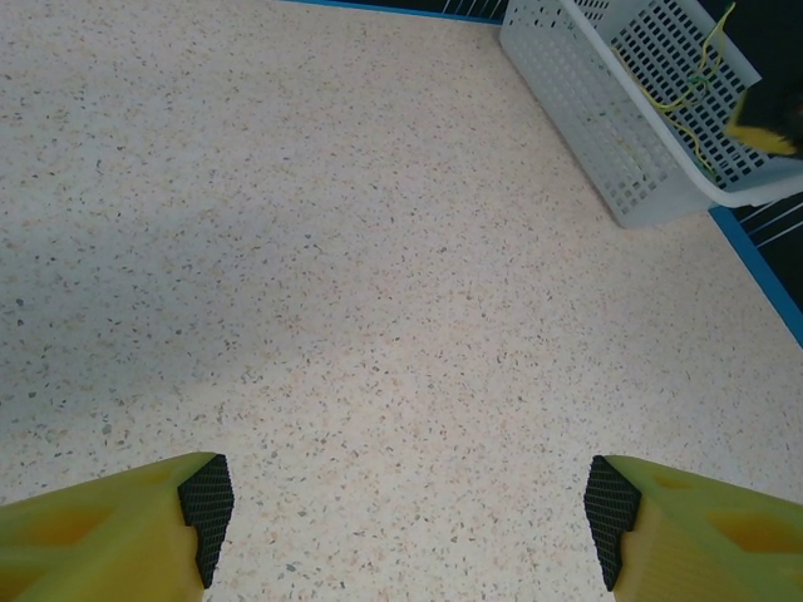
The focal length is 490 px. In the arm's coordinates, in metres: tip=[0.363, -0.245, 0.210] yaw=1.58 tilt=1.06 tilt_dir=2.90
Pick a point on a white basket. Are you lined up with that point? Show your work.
White basket: at (640, 163)
Going straight down, the gripper lands at: (253, 543)
Error right in the picture ≈ 0.265 m
Error up in the picture ≈ 0.300 m
Picture right, in the arm's axes = (cos(yaw), sin(yaw)) = (cos(1.58), sin(1.58)) = (-0.009, 1.000)
Picture up, in the arm's axes = (-sin(yaw), cos(yaw)) = (-1.000, -0.009)
Move = error right × picture right + error up × picture up = 0.265 × (-0.009, 1.000) + 0.300 × (-1.000, -0.009) = (-0.302, 0.262) m
Goal = tip + move = (0.363, -0.245) + (-0.302, 0.262) = (0.061, 0.017) m
Length of the move = √((-0.302)² + 0.262²) = 0.400 m
Lined up (within 0.02 m)? 0.400 ≥ 0.02, so no
